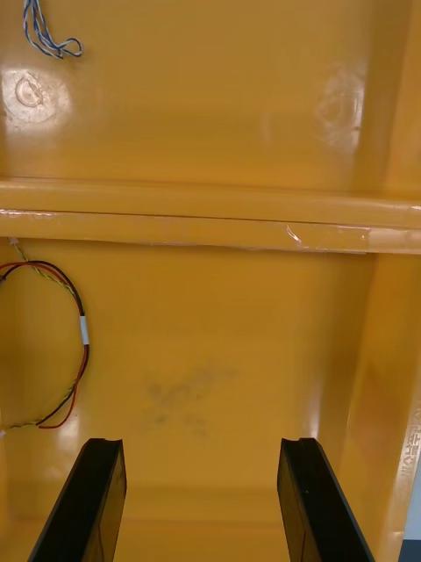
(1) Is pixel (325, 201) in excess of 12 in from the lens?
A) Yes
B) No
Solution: B)
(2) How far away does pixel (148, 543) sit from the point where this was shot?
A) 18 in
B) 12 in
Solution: B)
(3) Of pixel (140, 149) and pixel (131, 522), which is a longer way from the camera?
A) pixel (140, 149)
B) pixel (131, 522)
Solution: B)
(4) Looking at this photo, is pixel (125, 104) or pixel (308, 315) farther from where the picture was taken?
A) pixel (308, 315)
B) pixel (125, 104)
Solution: A)
